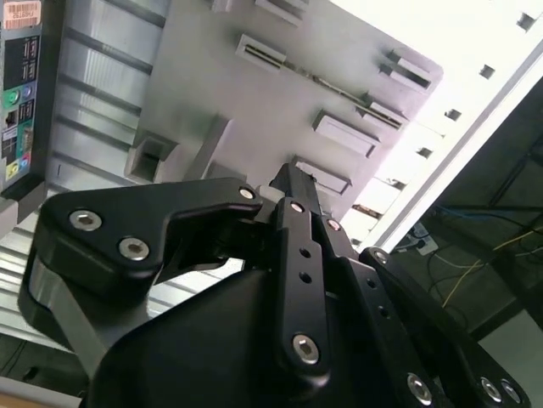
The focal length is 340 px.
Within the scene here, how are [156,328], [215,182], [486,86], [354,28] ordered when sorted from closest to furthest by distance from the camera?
[156,328] < [215,182] < [354,28] < [486,86]

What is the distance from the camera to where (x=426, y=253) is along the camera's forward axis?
139.7 centimetres

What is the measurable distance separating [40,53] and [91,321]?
28.1 cm

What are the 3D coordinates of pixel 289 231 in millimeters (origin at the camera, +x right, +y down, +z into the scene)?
(6, 9, 104)

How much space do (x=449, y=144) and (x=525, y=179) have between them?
1.13m

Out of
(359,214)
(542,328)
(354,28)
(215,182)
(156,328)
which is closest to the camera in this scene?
(156,328)

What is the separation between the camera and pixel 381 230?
362 millimetres

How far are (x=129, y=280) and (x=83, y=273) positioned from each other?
1.0cm

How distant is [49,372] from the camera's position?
2.05 metres

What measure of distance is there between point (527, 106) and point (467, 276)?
0.77 m

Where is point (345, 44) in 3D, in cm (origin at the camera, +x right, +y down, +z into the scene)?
(5.9, -12.2, 26.0)

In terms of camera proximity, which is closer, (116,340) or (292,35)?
(116,340)

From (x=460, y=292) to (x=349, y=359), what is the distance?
68.59 inches

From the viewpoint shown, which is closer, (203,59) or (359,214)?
(203,59)

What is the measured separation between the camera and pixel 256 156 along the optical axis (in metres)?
0.31

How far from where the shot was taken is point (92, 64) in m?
0.28

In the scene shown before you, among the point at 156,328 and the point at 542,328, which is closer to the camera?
the point at 156,328

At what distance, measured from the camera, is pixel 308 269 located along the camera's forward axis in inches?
3.56

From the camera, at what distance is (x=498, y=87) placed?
0.28 meters

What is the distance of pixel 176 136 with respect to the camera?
30.7 centimetres

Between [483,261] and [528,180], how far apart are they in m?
0.39

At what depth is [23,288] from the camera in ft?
0.27

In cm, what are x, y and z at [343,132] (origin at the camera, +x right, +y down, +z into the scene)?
(6.2, -5.9, 28.7)
